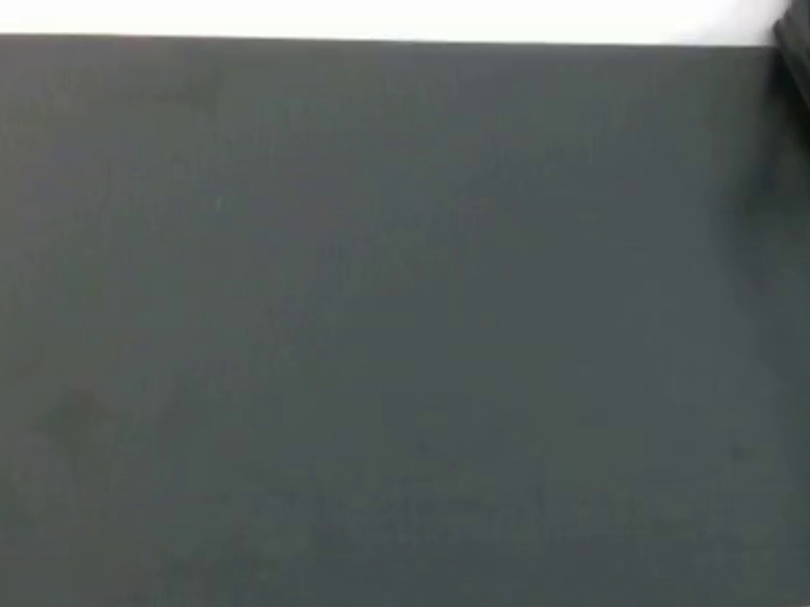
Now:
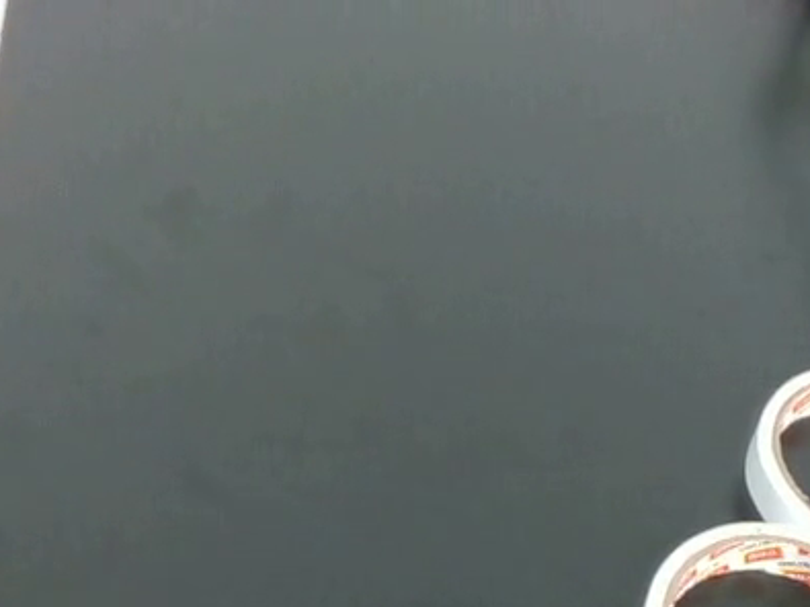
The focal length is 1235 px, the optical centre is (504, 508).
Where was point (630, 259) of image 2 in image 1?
[586, 462]
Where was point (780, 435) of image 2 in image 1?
out of view
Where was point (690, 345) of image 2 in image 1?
[651, 572]
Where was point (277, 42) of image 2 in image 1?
[198, 200]
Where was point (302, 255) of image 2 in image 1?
[215, 472]
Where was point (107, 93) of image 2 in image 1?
[2, 272]
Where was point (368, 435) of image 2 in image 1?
out of view
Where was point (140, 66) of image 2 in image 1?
[41, 236]
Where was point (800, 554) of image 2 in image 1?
out of view
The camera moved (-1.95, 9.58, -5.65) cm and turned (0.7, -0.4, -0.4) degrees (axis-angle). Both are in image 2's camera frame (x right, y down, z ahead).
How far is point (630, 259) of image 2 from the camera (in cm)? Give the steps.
Match in image 1: (586, 462)
Lens distortion: small
Without the rotation = (586, 462) rotated by (-0.7, 0.4, 0.4) degrees = (595, 478)
Disparity in y = 478 − 259 = 219 px
Pixels from centre = 478 − 508 = -30 px
Depth = (focal length × move down − pixels from centre × move ahead) / disparity = (1235 × 9.58 − (-30) × (-5.65)) / 219 = (11831.3 − 169.5) / 219 = 11661.8 / 219 = 53.3 cm
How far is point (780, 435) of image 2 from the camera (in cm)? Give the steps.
Match in image 1: out of view, so can't triangulate
Depth ≈ 48.1 cm
